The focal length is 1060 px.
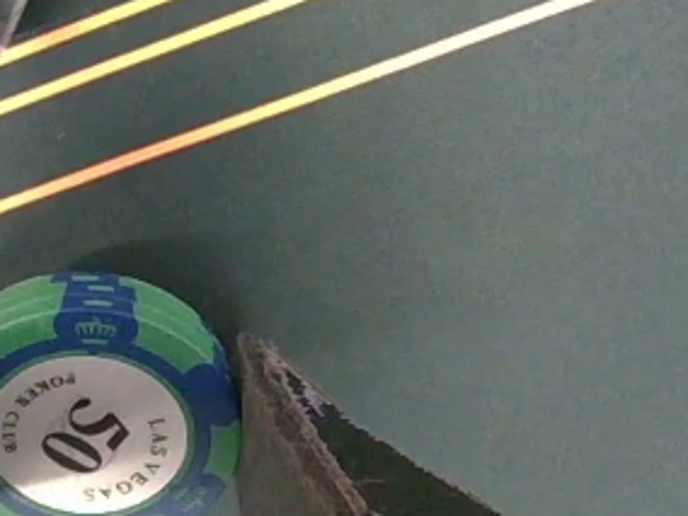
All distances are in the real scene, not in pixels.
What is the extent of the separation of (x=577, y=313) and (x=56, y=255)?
7.6cm

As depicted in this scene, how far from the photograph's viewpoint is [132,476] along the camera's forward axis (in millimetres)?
137

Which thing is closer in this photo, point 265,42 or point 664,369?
point 265,42

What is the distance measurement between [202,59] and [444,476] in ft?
0.263

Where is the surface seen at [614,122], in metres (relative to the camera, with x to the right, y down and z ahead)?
(0.035, -0.018, 0.151)

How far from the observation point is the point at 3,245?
141mm

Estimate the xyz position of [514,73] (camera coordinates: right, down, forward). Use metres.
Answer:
(0.021, -0.024, 0.145)

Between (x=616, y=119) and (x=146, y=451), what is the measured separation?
7.6 centimetres

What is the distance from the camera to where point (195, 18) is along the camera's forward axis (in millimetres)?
132

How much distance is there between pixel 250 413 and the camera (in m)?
0.134

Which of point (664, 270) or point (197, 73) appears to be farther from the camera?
point (664, 270)

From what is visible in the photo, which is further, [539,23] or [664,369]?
[664,369]

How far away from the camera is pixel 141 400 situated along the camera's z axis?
132mm

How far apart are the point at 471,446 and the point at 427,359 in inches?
0.74

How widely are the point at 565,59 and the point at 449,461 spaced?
2.60 inches

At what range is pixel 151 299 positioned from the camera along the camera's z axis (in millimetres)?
137

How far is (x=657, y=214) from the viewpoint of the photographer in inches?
6.29

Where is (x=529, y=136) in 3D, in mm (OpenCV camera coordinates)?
(24, -16, 150)

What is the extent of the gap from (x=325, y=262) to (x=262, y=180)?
0.016 meters

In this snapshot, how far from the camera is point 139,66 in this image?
13.3 centimetres

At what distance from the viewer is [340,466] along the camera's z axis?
100mm
